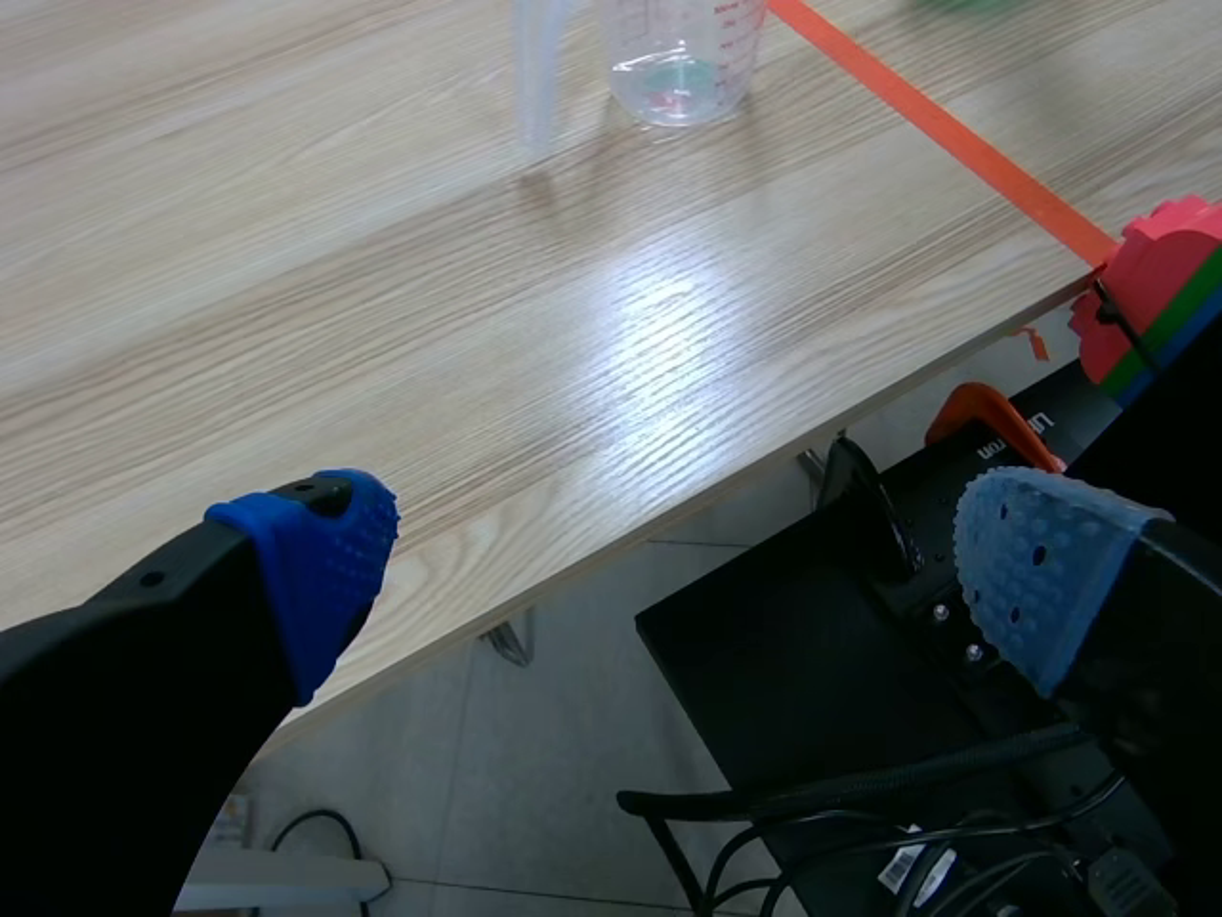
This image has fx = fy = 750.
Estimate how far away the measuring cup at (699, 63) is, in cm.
36.7
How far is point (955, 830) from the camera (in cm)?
39.4
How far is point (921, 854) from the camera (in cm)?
40.2
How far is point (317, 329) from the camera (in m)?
0.337
